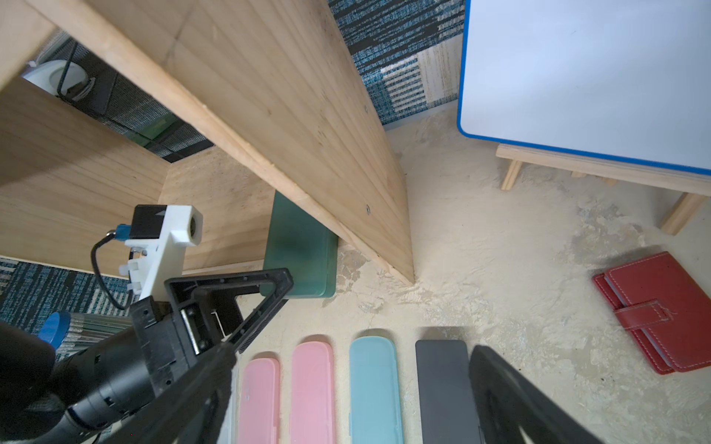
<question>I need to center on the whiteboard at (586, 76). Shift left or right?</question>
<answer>right</answer>
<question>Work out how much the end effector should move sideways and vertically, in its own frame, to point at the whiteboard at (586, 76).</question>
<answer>right 0.239 m, then up 0.097 m</answer>
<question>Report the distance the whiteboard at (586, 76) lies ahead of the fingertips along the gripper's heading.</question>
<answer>roughly 0.230 m</answer>
